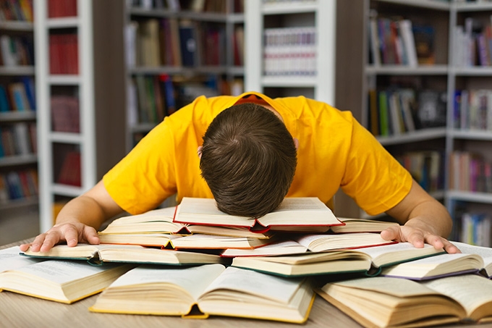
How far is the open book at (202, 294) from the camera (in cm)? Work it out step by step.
Endpoints: (107, 287), (315, 298)
True size ~ 28.6 cm
Apparent size = sqrt((315 - 107)**2 + (298 - 287)**2) = 208 px
Focal length ~ 600 px
Distance = focal length * true size / apparent size = 600 * 28.6 / 208 = 82.5 cm
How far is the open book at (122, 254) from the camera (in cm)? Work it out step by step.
Endpoints: (21, 251), (222, 260)
True size ~ 31.7 cm
Apparent size = sqrt((222 - 21)**2 + (260 - 251)**2) = 201 px
Distance = focal length * true size / apparent size = 600 * 31.7 / 201 = 94.6 cm
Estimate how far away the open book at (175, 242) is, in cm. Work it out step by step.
Endpoints: (99, 241), (270, 241)
True size ~ 27.7 cm
Apparent size = 270 - 99 = 171 px
Distance = focal length * true size / apparent size = 600 * 27.7 / 171 = 97.2 cm
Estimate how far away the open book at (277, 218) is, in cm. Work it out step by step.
Endpoints: (173, 217), (336, 217)
True size ~ 27.5 cm
Apparent size = 336 - 173 = 163 px
Distance = focal length * true size / apparent size = 600 * 27.5 / 163 = 101.2 cm
